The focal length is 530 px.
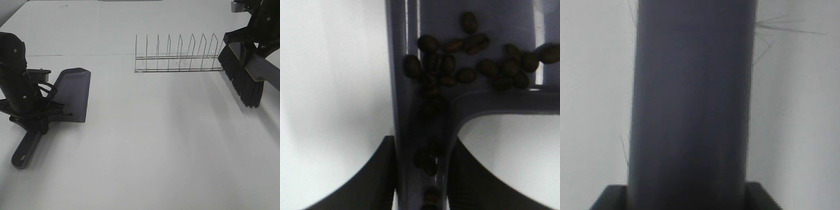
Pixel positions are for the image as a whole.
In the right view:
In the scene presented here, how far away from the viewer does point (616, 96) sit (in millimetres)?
265

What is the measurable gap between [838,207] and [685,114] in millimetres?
201

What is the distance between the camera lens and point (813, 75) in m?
0.275

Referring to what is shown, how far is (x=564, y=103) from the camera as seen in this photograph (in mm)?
263

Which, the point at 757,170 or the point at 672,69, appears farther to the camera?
the point at 757,170

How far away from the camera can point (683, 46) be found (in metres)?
0.110

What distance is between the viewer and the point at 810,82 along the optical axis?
0.275 m

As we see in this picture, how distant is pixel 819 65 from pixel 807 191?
0.220ft

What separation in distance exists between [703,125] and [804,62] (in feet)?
0.568

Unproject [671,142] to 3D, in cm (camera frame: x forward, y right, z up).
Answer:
(11.0, -0.6, -0.8)

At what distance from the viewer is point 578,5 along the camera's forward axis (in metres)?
0.257

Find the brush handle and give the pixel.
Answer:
[692,80]

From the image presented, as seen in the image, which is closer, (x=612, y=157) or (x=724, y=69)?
(x=724, y=69)

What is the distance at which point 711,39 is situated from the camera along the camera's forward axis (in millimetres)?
111

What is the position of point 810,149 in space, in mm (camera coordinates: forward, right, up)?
(281, 58, -23)

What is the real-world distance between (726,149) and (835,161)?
0.605ft

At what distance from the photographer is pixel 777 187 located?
28.3 cm
